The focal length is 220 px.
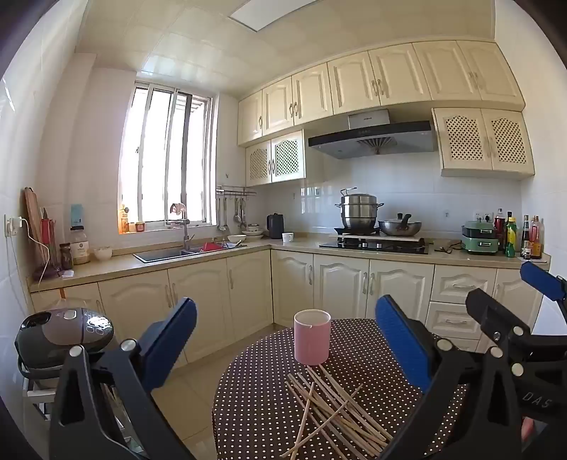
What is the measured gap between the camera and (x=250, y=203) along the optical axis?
91.53 inches

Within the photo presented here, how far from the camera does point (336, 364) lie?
421 mm

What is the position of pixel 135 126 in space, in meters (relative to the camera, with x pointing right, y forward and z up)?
(-1.286, 1.363, 0.951)

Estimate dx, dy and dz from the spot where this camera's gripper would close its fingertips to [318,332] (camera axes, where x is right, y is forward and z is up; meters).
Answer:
(0.068, 0.286, -0.164)

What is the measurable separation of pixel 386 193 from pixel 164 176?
1.92 meters

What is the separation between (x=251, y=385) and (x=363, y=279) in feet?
3.57

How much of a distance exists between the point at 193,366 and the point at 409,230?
169.0 centimetres

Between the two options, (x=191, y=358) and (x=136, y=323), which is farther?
(x=191, y=358)

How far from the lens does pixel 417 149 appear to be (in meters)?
1.41

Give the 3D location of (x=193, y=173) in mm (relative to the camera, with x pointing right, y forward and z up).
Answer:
(-893, 1930, 617)

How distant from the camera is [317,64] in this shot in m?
1.44

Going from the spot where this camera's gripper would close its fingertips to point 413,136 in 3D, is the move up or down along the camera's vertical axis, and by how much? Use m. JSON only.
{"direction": "up", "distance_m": 0.689}

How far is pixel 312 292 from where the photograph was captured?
5.098 feet

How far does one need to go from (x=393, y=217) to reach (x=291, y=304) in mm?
1108

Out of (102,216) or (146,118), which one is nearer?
(102,216)

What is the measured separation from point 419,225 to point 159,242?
1949 millimetres

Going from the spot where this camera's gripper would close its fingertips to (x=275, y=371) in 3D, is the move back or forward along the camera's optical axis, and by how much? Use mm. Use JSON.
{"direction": "forward", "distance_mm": 276}

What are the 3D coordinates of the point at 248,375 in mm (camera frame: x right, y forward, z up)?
(-77, 390, -296)

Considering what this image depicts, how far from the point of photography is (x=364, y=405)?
0.28 metres

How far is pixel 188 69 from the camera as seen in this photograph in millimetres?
1381

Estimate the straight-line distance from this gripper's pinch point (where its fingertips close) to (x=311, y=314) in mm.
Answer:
393

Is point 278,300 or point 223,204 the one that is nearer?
point 278,300

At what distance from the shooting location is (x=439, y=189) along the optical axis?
138.0 centimetres

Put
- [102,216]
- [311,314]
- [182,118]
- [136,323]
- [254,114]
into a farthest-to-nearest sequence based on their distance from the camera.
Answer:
[254,114] > [182,118] > [102,216] > [136,323] > [311,314]

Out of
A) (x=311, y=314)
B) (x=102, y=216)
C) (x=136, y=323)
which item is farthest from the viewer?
(x=102, y=216)

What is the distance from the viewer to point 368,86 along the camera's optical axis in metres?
1.22

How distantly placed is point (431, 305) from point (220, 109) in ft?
8.20
